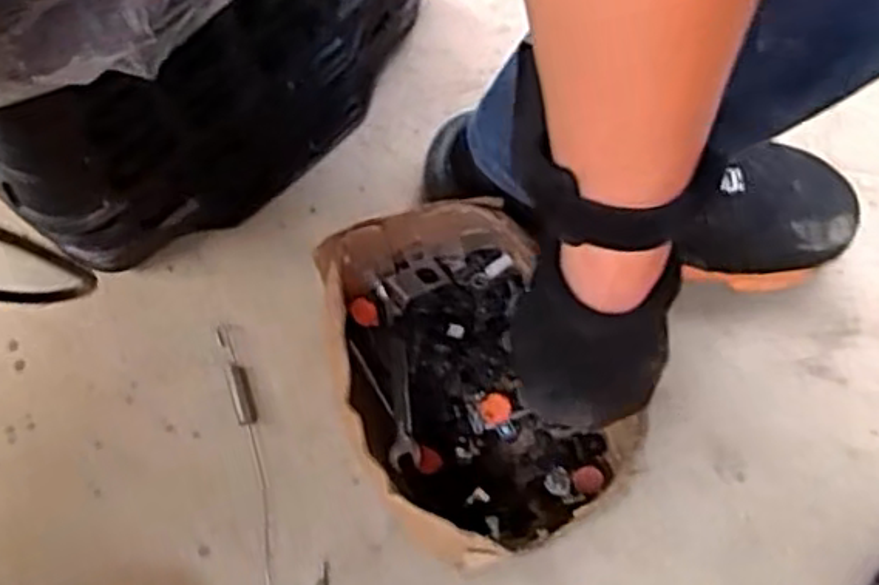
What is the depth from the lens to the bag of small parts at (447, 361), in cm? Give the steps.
Opposite edges: (359, 222), (563, 531)
True size across the line of sight ≈ 22.7 cm
Size in pixels = sqrt((563 - 359)^2 + (531 - 222)^2) = 370 px
Focal length ≈ 870 px
Depth = focal length * true size / size in pixels = 870 * 22.7 / 370 = 53.4 cm
